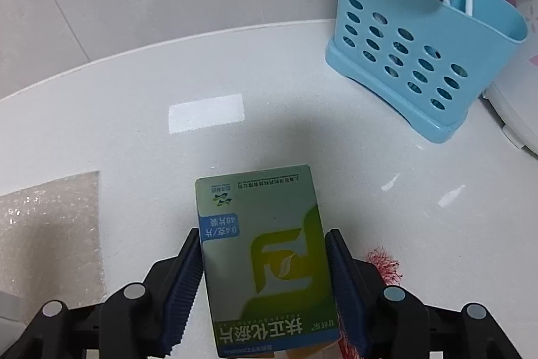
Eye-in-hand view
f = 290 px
The green medicine box: how wide? (in cm) 4.6 cm.
So how far away from us is the green medicine box in this picture? (in cm) 10.8 cm.
So how far is the green medicine box at (261, 233) from the blue basket at (413, 48)? (in cm) 18.5 cm.
